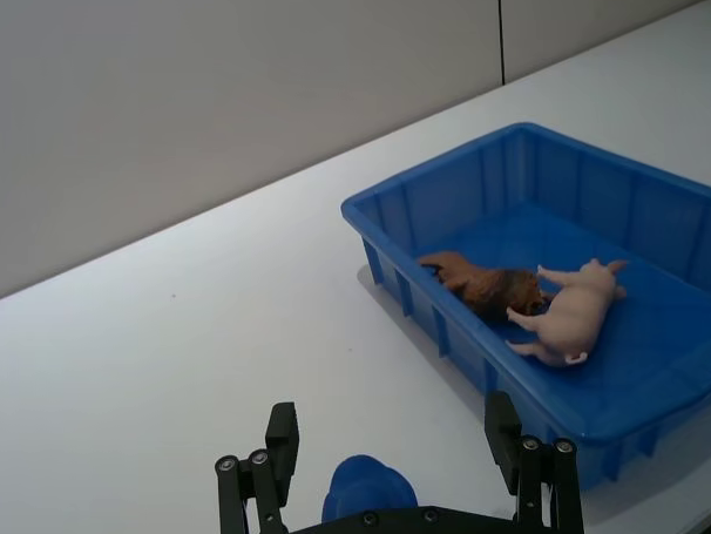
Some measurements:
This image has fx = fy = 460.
Operator: i need the depth for the point at (108, 342)
(Unit: cm) Roughly is fine. Digits only.
Robot: 38
Operator: Give me the depth of the point at (401, 128). (Unit: cm) Roughly is fine. Digits only.
Robot: 60
Operator: Please determine how far apart the point at (33, 78) and the point at (35, 211) are. (Unit: cm) Roughly is fine. Digits only.
Robot: 13
Operator: Distance from camera: which is greater, the point at (557, 494) or the point at (35, 211)?
Robot: point at (35, 211)
Operator: camera to the point at (88, 171) distance pls
(Unit: cm) Roughly is fine. Digits only.
Robot: 47
